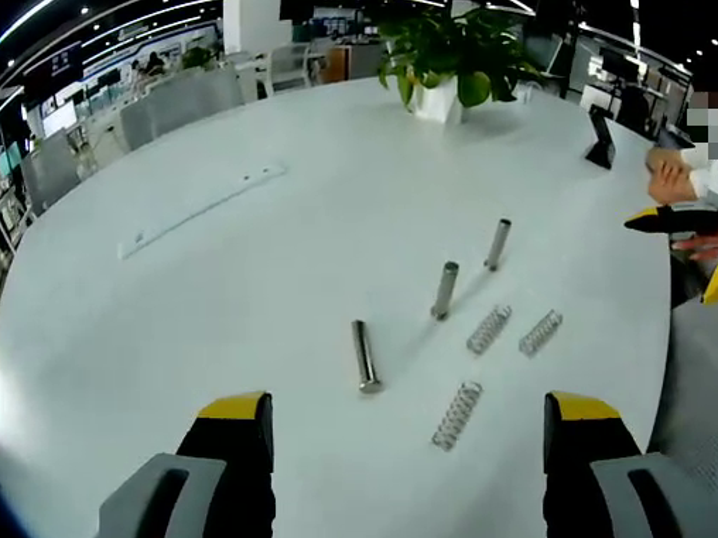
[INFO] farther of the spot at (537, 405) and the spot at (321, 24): spot at (321, 24)
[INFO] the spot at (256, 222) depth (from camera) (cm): 36.2
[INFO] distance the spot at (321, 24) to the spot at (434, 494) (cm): 654.5
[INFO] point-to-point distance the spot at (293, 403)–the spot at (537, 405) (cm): 18.6
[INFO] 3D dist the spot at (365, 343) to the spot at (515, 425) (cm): 13.2
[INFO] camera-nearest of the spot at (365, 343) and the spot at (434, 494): spot at (434, 494)
